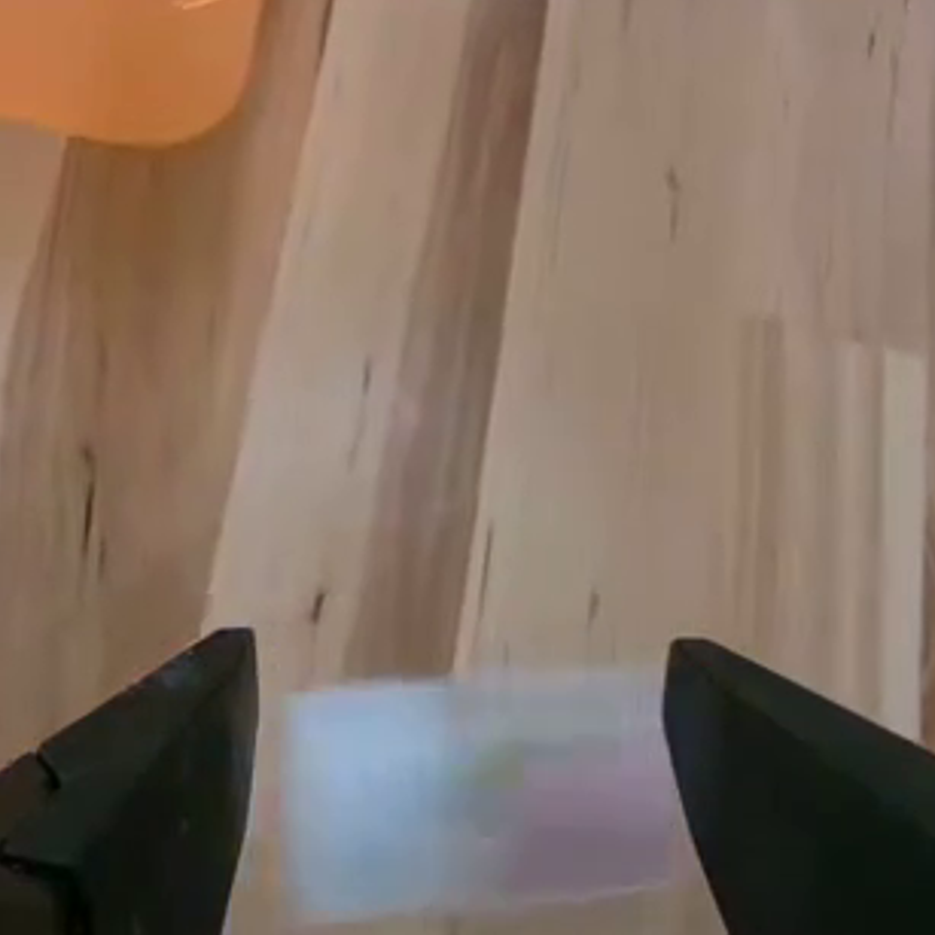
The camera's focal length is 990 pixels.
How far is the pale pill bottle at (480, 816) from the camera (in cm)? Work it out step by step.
True span ≈ 4.0 cm
Edges: (472, 675), (487, 912)
Apparent span = √((487 - 472)² + (912 - 675)²) = 237 px
Depth = focal length · true span / apparent span = 990 · 4.0 / 237 = 16.7 cm
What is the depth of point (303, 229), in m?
0.19
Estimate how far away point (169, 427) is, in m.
0.18
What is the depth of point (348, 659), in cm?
17.5
